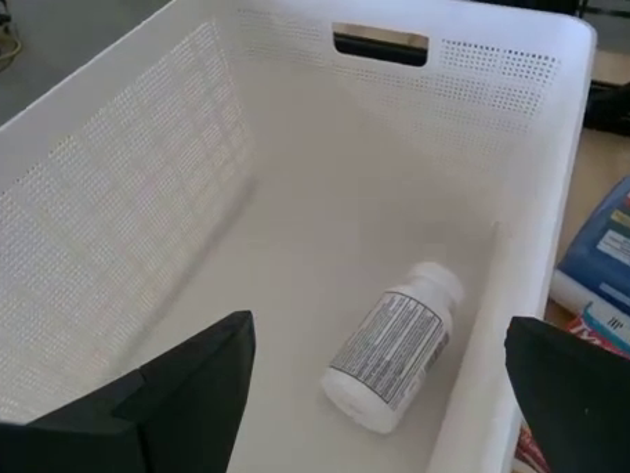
Query: In this picture, how far from the camera is the bin seen at (239, 172)? Reply in plain English.
Result: The camera is separated from the bin seen at (239, 172) by 47.1 cm.
Query: Along the tool's pointing axis, how far past the tip is the white bottle seen at (373, 378)? Reply in plain English.
Result: The white bottle seen at (373, 378) lies ahead of the gripper tips, along the gripper axis, by 15.5 cm.
Query: Say whether the arm needs to shift left or right to align with the bin seen at (239, 172). Reply in plain English.
Result: Relative to my fingers, the bin seen at (239, 172) is on my left.
